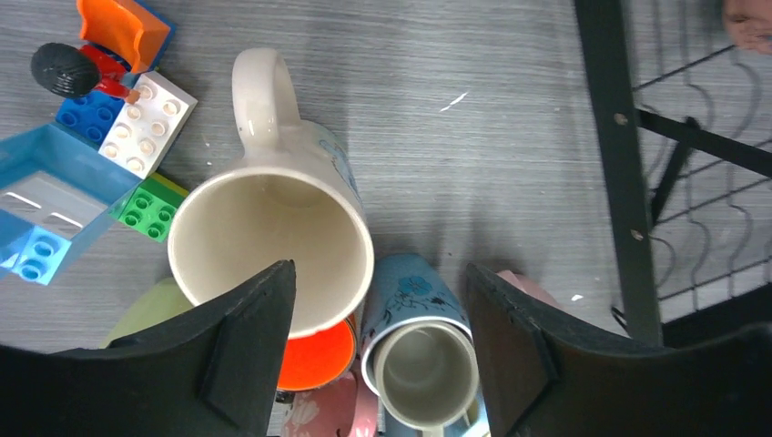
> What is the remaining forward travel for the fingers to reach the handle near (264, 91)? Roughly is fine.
0.07 metres
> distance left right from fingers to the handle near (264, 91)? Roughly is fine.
left 0.05 metres
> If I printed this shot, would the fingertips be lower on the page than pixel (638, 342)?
no
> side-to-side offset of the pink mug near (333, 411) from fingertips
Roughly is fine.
left 0.04 metres
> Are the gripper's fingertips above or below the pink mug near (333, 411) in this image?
above
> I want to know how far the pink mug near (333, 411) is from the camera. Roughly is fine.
0.31 metres
